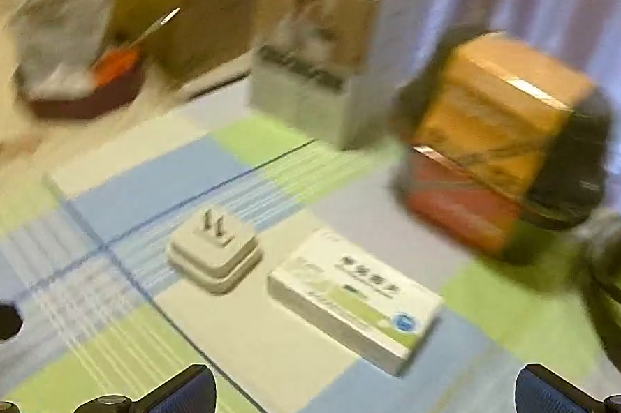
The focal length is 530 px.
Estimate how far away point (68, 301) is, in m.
0.365
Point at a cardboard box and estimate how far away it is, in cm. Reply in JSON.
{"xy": [340, 12], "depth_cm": 45.6}
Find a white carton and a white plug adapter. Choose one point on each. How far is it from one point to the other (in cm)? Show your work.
White carton: at (371, 308), depth ~ 39.0 cm
White plug adapter: at (216, 248), depth ~ 39.7 cm
Difference across the image ~ 12.8 cm
Depth difference = 39.7 - 39.0 = 0.7 cm
Straight-line distance = sqrt(difference across the image**2 + depth difference**2) = sqrt(12.8**2 + 0.7**2) = 12.8 cm
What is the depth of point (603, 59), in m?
1.280
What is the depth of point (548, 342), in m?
0.431
